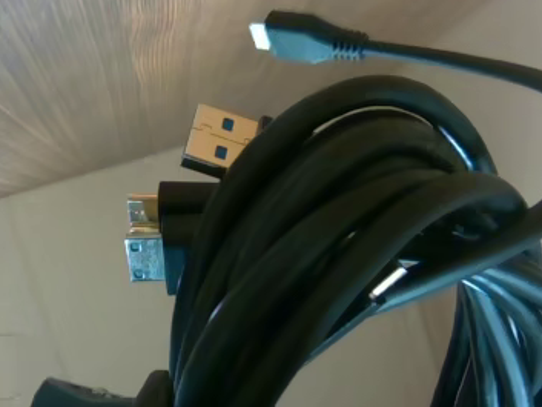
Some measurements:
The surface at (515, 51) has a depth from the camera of 22.3 inches.
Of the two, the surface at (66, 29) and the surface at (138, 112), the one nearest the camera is the surface at (66, 29).
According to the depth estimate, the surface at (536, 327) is 4.7 inches from the camera.
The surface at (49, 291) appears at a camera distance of 31.9 inches.
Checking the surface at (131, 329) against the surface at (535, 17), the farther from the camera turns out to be the surface at (131, 329).
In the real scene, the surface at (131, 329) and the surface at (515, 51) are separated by 26.7 inches, point to point.
